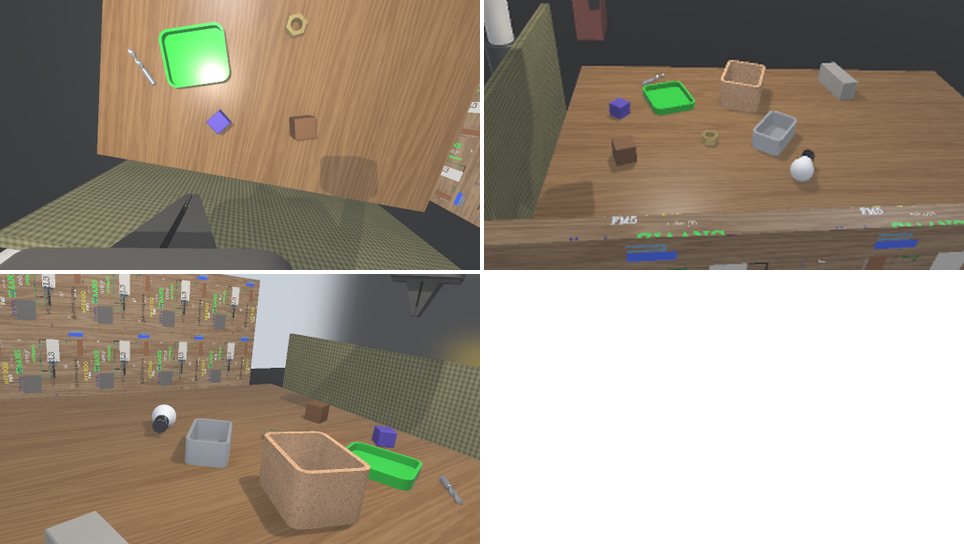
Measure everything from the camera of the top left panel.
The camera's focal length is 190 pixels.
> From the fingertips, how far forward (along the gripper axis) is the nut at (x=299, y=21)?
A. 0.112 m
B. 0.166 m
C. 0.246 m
C.
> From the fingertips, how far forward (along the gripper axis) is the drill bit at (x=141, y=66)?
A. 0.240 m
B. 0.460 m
A.
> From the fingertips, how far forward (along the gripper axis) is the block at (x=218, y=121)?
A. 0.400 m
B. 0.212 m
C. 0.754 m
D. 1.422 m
B.
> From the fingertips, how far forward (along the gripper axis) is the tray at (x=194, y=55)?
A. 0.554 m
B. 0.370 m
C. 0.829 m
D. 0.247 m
D.
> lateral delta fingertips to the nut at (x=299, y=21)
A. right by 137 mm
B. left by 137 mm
A.
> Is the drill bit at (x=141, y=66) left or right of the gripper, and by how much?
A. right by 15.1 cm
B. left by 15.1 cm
B.
